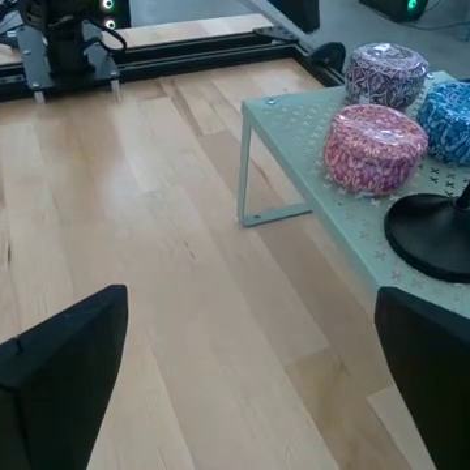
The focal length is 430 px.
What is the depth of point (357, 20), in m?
3.04
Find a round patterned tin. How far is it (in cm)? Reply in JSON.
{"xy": [377, 141], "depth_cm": 25.8}
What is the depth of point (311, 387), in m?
0.33
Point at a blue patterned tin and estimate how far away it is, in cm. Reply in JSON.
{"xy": [464, 112], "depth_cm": 29.1}
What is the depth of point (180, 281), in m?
0.40
